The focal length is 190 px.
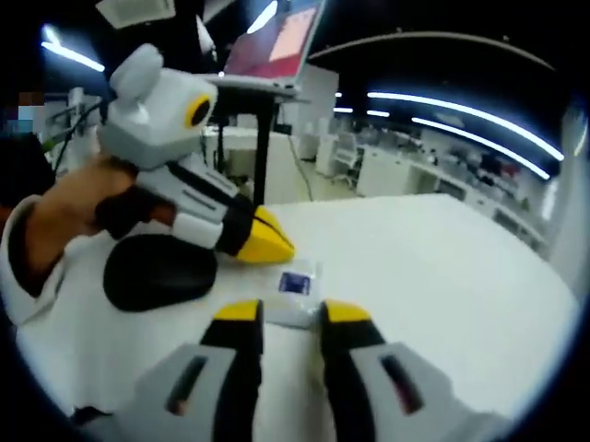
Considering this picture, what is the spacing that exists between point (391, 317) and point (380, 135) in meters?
5.019

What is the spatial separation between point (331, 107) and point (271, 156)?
10.548 ft

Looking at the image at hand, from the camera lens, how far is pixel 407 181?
2.069 meters

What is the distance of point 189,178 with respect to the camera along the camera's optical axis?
0.138 meters

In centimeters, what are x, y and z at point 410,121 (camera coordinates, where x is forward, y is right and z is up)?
(383.6, 300.8, 249.9)

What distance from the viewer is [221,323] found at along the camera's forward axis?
81 millimetres

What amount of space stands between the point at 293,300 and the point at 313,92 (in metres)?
4.599

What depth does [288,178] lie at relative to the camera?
1.887 metres

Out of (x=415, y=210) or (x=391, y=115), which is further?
(x=391, y=115)

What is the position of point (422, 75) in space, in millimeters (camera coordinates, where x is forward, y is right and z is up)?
(2407, 2597, 2866)

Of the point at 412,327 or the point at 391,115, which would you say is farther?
the point at 391,115

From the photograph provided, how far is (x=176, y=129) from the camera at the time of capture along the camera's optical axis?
0.097 metres

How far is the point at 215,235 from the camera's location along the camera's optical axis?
12.3cm

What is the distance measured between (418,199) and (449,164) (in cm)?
476.9

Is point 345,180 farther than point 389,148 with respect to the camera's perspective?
No

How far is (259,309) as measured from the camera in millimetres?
100

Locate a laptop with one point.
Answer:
(277, 41)

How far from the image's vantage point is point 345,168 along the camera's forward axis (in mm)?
3253
